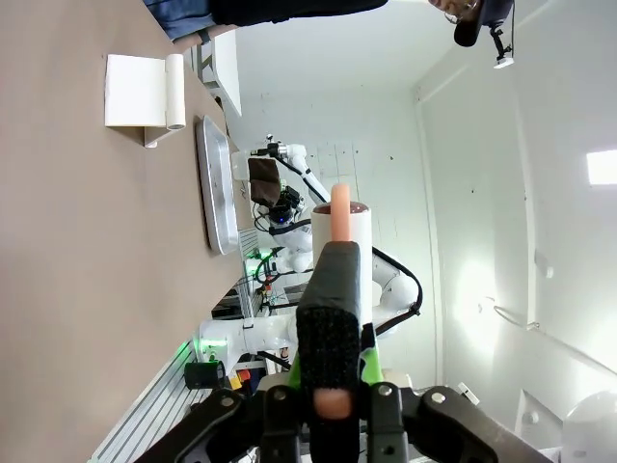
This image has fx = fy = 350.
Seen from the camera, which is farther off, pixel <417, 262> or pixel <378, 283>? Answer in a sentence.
Pixel <417, 262> sits farther back.
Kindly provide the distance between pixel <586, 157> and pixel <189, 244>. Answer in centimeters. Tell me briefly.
Best guess: 212.7 cm.
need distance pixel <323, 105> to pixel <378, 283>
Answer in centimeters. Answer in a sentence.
My estimate is 326.9 cm.
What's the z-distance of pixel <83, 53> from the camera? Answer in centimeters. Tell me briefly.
Estimated at 30.3 cm.
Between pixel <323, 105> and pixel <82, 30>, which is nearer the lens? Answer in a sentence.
The closer one is pixel <82, 30>.
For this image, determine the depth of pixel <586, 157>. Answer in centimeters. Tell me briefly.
Close to 155.2 cm.
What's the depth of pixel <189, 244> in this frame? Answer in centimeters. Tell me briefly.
About 67.5 cm from the camera.
